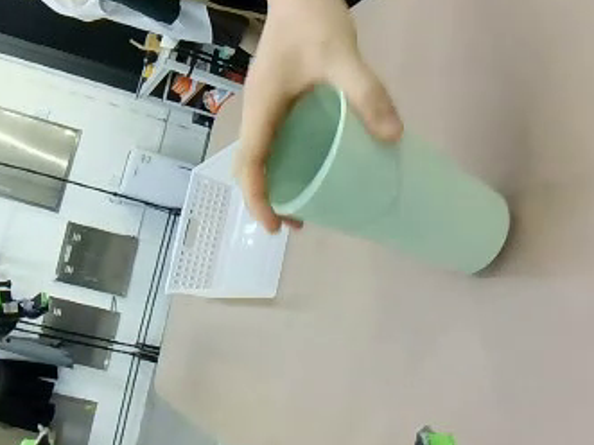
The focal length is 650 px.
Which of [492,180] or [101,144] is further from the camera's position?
[101,144]

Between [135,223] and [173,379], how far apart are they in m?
3.232

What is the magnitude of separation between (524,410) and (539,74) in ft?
0.811

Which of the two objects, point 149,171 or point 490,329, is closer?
point 490,329

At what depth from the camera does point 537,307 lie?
418 millimetres

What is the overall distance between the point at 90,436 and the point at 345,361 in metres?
3.849

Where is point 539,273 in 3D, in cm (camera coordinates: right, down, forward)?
(16.5, 3.3, 42.4)

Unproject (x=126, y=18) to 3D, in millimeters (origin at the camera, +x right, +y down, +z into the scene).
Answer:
(-623, -769, 2309)

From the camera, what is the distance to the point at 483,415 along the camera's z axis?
1.414 ft

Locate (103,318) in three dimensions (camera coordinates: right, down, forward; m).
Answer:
(-1.253, 0.620, 4.080)

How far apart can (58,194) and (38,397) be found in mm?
1316

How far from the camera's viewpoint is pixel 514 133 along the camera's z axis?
485 mm

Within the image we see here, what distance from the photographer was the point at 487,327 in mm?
456

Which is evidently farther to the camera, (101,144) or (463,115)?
(101,144)

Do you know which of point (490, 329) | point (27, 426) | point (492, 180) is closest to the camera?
point (490, 329)

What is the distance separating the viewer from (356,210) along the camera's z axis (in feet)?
1.323

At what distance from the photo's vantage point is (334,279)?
2.232 ft

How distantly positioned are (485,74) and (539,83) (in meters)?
0.072

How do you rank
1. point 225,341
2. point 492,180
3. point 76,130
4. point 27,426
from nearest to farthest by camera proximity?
point 492,180, point 225,341, point 27,426, point 76,130

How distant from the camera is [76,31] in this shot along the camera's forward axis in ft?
13.510

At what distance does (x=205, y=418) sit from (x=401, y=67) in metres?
0.558

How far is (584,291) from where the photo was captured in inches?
15.13

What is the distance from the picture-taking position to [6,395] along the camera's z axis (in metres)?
3.734
